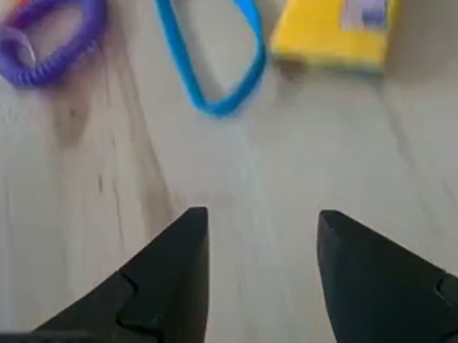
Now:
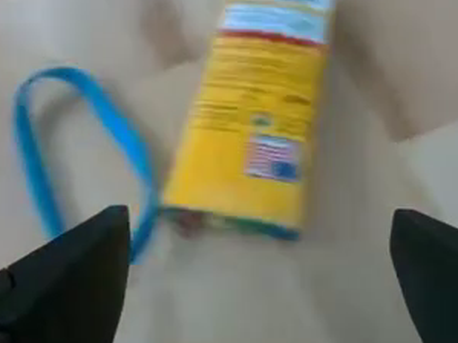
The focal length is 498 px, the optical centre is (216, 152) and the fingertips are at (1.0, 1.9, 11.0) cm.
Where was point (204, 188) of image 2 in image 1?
[305, 36]
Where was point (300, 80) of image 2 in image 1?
out of view
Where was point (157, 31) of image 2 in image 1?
out of view
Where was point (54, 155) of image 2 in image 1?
[186, 15]
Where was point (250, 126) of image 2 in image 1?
out of view
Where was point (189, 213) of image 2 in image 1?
[290, 60]
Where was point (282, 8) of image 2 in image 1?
out of view
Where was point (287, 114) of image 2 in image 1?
out of view
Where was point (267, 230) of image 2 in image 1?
[356, 70]
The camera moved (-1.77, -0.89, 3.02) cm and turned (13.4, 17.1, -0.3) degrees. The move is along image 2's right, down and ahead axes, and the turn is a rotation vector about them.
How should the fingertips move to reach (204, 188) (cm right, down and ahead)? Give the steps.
Same point in image 1: (305, 36)
Lens distortion: small
Without the rotation = (305, 36) rotated by (-13.4, -17.1, 0.3) degrees = (154, 156)
Parallax in x = 154 − 204 = -50 px
Pixels from centre = 154 − 216 = -62 px
Depth = (focal length × move right − pixels from centre × move ahead) ÷ parallax = (498 × (-1.77) − (-62) × 3.02) ÷ (-50) = (-881.46 − (-187.24)) ÷ (-50) = -694.22 ÷ (-50) = 13.9 cm
Right of the camera = (x − centre x) × depth ÷ focal length = (204 − 216) × 13.9 ÷ 498 = -0.3 cm
Down from the camera = (y − centre y) × depth ÷ focal length = (188 − 152) × 13.9 ÷ 498 = 1.0 cm
Offset = (right, down, depth) − fingertips = (-0.3, 1.0, 13.9) − (1.0, 1.9, 11.0) = (-1.3, -0.9, 2.9) cm
Between the fingers? no
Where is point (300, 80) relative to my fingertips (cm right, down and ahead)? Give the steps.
Same point in image 1: out of view, so can't triangulate
Depth ≈ 14.9 cm
Right of the camera = (x − centre x) × depth ÷ focal length = (300 − 216) × 14.9 ÷ 498 = 2.5 cm
Down from the camera = (y − centre y) × depth ÷ focal length = (80 − 152) × 14.9 ÷ 498 = -2.2 cm
Offset = (right, down, depth) − fingertips = (2.5, -2.2, 14.9) − (1.0, 1.9, 11.0) = (1.5, -4.1, 3.9) cm
Between the fingers? no
